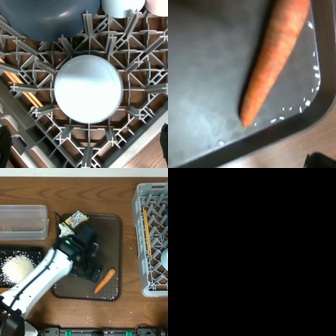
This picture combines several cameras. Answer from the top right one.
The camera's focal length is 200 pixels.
Q1. What depth does the camera see the carrot located at (273, 50) at? In centimetres, please. Tell me briefly.
A1. Approximately 17.4 centimetres.

Q2. how much behind the spot at (183, 131) is the spot at (285, 101)
In centimetres, please. Tell me briefly.
A2. Around 3.6 centimetres, I think.

Q3. Please give distance of the spot at (258, 146) from the carrot located at (273, 50). In centimetres, please. Answer in a sentence.
A3. It comes to 10.5 centimetres.

Q4. what is distance of the spot at (244, 124) to the camera
In centimetres, please. Answer in a sentence.
A4. I'd say 20.0 centimetres.

Q5. How far would I have to move to get from the spot at (287, 65) to the spot at (285, 101) in a straight line? In centimetres, please. Answer in a sentence.
A5. It's about 4.0 centimetres.

Q6. What depth would a depth sensor at the camera report for the spot at (224, 155)? In centimetres, please. Tell me briefly.
A6. Maybe 21.2 centimetres.

Q7. Tell me the distance from the viewpoint to the spot at (216, 114). In centimetres, please. Tell me briefly.
A7. Around 19.8 centimetres.

